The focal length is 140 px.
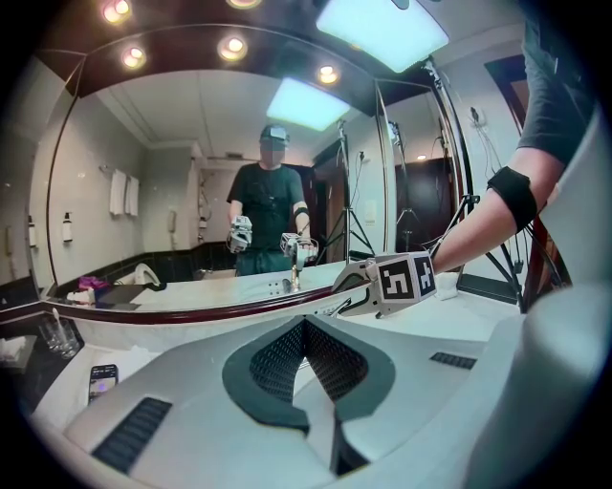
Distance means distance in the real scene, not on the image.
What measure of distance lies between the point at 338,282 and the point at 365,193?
97.7 centimetres

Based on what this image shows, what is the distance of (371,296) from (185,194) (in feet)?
6.270

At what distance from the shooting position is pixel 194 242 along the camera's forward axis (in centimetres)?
157.8

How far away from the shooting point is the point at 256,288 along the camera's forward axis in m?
0.733

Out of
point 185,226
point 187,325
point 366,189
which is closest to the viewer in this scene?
point 187,325

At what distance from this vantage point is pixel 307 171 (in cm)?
189.3

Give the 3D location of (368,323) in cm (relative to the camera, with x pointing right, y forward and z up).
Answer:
(21.6, 42.3, -27.3)

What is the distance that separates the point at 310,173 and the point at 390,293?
6.646ft

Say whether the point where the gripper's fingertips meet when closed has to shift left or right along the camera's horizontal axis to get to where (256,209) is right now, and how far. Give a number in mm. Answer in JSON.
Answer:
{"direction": "left", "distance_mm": 308}

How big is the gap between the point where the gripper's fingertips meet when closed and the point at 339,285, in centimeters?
21.2

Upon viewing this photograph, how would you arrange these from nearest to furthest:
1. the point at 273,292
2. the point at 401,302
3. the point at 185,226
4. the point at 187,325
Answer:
the point at 401,302
the point at 187,325
the point at 273,292
the point at 185,226

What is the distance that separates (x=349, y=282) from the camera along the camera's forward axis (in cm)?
29.2

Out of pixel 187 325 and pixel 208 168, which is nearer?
pixel 187 325

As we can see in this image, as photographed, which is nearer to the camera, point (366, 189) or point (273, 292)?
point (273, 292)

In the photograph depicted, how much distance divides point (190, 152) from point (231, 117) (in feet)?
2.099

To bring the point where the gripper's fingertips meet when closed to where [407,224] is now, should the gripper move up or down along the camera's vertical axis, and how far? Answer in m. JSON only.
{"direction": "up", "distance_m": 0.165}

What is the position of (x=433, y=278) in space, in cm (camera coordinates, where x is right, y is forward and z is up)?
(18.6, 16.3, -5.2)

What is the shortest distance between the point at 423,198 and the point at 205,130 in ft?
7.002

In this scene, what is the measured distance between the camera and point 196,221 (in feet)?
5.489

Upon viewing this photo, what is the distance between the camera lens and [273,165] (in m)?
0.887

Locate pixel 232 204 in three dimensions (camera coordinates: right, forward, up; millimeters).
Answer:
(-434, 810, 228)

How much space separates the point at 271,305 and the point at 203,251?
2159 millimetres

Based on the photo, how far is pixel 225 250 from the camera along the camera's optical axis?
212.5cm

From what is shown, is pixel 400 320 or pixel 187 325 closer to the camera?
pixel 187 325

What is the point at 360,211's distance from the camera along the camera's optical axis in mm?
1112

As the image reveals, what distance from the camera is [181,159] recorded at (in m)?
1.217

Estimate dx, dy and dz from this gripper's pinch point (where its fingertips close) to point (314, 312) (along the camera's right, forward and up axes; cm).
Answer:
(2.3, 31.2, -16.7)
